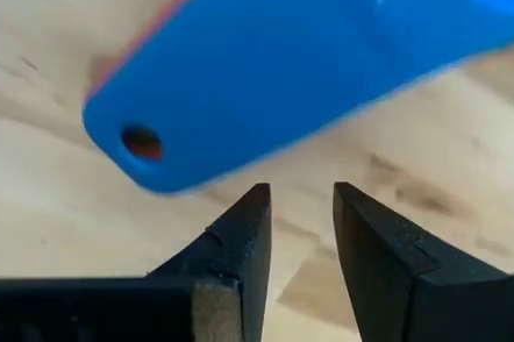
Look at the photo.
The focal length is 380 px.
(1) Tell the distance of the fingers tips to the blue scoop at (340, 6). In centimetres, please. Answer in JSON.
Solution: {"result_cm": 6.1}
